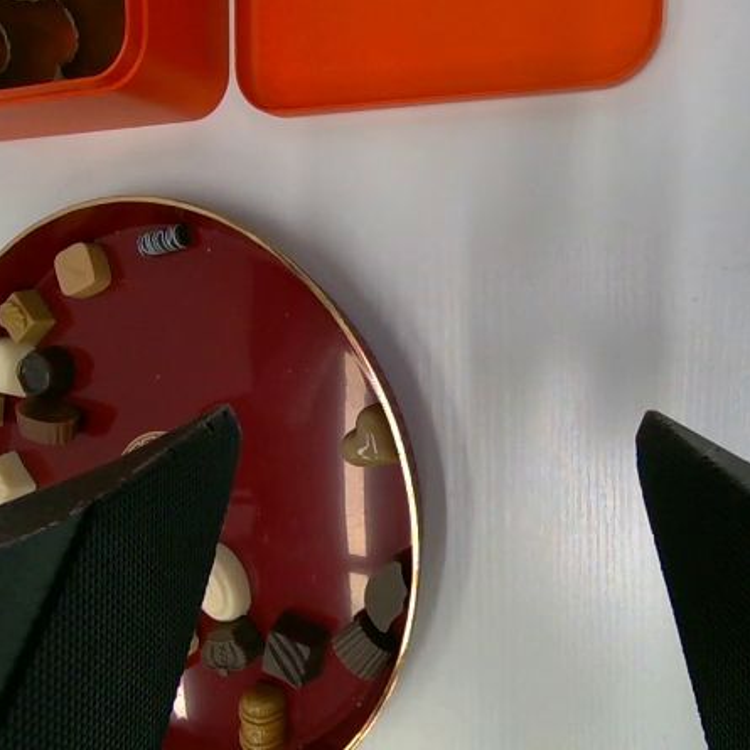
Which half of the frame is the better place to drop a tool that must not touch the part of the plate @ x=203, y=327, right or left?
right
Could the gripper sweep through the whole right half of the photo and hit the part of the plate @ x=203, y=327?
no
